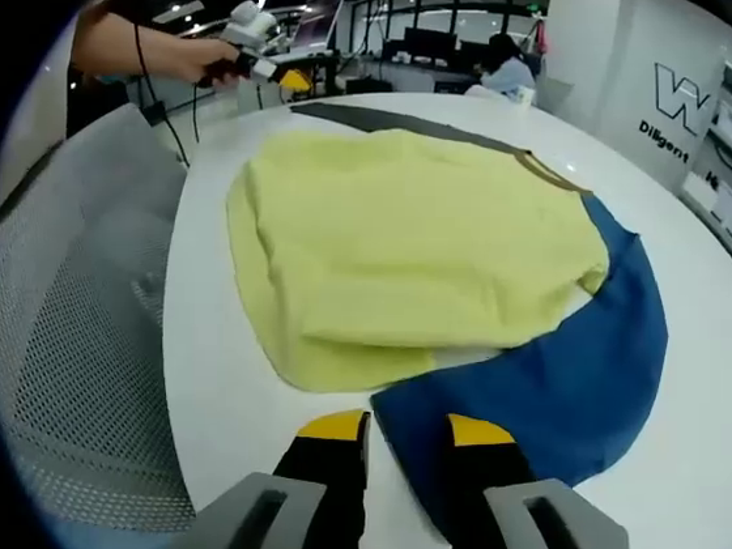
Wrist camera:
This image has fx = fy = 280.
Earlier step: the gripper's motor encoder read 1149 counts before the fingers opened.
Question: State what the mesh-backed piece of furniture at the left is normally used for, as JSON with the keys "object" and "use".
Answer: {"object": "chair", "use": "sitting on"}

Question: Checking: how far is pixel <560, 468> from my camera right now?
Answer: 8.5 centimetres

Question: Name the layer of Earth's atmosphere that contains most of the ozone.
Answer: The stratosphere

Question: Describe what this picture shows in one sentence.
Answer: A gripper with yellow-tipped fingers is held over a white table with yellow, blue and dark pieces of fabric on it, in an office-like room where a person sits in the background.

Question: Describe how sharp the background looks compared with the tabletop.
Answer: The background is somewhat blurry, while the tabletop is a little clearer.

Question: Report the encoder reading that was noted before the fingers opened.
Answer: The encoder read 1149 counts.

